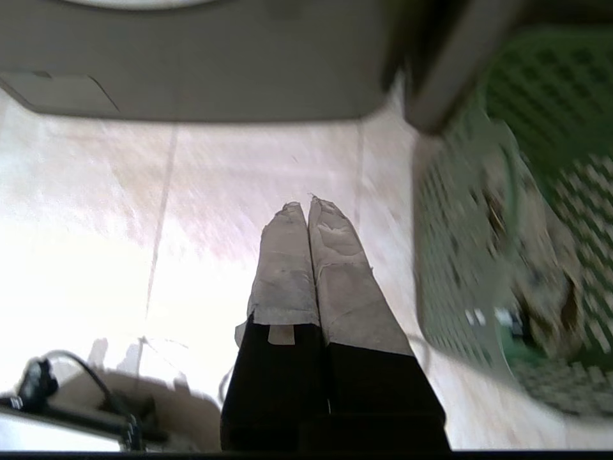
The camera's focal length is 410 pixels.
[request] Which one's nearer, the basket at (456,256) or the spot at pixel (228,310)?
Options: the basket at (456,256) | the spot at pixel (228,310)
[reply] the basket at (456,256)
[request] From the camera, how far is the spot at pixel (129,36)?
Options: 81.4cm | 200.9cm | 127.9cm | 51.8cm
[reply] 51.8cm
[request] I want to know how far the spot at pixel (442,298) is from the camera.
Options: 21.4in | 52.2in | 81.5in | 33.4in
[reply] 21.4in
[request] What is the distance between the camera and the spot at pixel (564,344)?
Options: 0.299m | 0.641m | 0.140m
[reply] 0.641m
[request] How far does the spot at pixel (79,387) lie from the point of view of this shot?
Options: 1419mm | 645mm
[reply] 645mm
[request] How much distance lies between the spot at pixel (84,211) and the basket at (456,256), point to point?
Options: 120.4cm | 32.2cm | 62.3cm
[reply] 62.3cm
